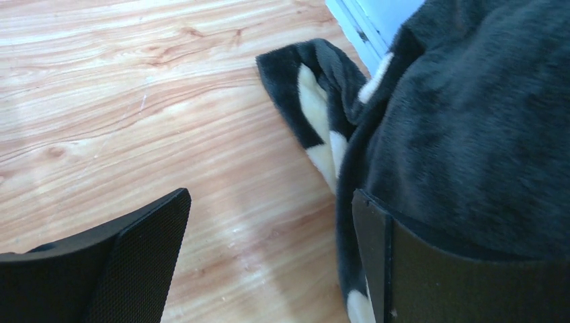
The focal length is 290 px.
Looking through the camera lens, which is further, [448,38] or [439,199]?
[448,38]

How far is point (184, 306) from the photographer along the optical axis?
0.176 metres

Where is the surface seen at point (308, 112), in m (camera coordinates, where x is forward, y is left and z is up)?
(0.232, -0.021, 0.038)

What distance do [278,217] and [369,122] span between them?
3.59 inches

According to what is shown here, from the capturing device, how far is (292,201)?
213 mm

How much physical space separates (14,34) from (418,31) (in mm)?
288

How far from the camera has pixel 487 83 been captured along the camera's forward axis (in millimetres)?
101

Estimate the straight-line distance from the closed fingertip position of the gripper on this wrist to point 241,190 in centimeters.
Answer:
6.4

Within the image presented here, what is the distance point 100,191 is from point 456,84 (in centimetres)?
21.1

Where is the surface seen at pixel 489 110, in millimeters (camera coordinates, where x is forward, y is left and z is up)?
(95, -69, 16)

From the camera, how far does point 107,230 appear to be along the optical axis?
0.301ft

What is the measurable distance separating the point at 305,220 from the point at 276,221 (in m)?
0.021

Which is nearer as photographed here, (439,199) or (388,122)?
(439,199)

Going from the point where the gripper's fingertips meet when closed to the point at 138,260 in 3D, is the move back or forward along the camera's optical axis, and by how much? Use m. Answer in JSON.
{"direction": "back", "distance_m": 0.052}

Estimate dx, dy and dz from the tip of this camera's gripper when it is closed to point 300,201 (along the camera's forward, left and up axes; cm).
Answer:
(6.6, -2.0, -1.1)

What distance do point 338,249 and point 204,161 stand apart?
112mm

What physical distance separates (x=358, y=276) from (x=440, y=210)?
0.091 m

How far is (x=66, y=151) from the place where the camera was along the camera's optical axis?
7.63 inches

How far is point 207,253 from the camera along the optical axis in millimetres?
190

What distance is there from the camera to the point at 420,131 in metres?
0.123

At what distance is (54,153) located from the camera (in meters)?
0.192

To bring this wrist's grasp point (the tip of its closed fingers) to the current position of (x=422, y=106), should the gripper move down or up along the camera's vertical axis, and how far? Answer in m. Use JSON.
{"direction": "up", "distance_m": 0.043}

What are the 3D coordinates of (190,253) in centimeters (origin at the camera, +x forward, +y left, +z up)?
(18.8, 6.0, -6.1)

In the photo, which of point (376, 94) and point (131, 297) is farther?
point (376, 94)

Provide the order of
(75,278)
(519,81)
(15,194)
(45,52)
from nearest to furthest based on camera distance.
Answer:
(75,278), (519,81), (15,194), (45,52)

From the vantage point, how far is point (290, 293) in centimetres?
19.1

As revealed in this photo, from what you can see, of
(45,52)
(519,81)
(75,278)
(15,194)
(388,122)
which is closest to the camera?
(75,278)
